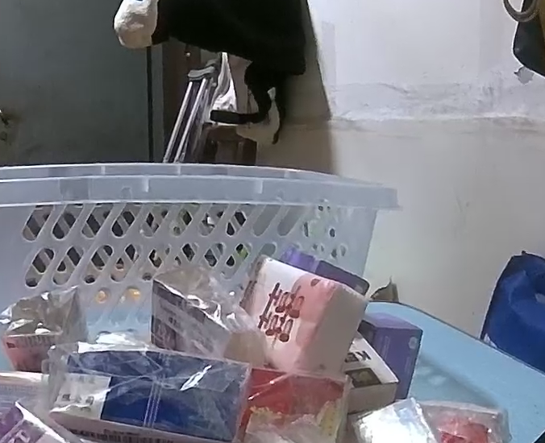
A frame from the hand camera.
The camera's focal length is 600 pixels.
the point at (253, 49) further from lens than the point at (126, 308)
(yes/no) yes
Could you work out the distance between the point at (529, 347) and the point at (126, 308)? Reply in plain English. The direct distance between the point at (529, 347) and the point at (126, 308) works out to 0.600 metres.
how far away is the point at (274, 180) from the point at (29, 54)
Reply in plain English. Measured point to point, the point at (29, 54) and the point at (274, 180) are 2.583 metres apart.
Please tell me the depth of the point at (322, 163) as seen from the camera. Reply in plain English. In this image, the depth of the point at (322, 163) is roughly 1.501 metres.
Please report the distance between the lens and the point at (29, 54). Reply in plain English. Along the camera's viewing axis, the point at (29, 54) is 2.562 metres out.
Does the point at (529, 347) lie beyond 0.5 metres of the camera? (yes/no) yes
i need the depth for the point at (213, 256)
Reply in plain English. The distance from the camera to the point at (213, 256) comes out to 0.352 metres.
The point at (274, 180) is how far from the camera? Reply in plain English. From the lens, the point at (274, 180) is about 0.347 metres away.
